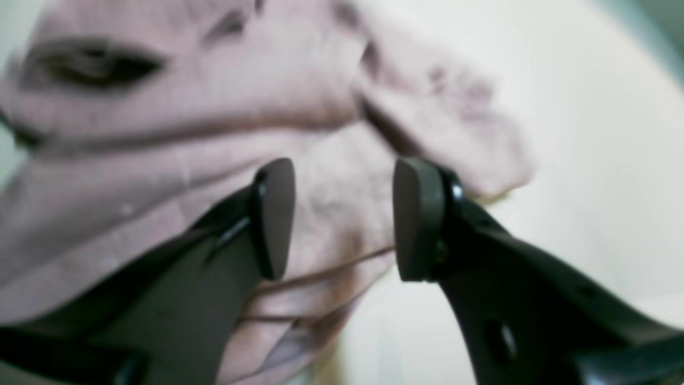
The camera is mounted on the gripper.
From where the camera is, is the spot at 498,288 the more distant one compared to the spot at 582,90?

No

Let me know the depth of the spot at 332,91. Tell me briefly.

The spot at 332,91 sits 164 millimeters from the camera.

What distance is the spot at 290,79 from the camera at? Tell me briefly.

The spot at 290,79 lies at roughly 156 millimeters from the camera.

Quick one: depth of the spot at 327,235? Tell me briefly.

The spot at 327,235 lies at roughly 160 millimeters from the camera.

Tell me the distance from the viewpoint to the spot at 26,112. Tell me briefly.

Looking through the camera, the spot at 26,112 is about 147 millimeters away.

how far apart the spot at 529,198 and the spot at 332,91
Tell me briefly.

The distance from the spot at 529,198 to the spot at 332,91 is 188 millimeters.

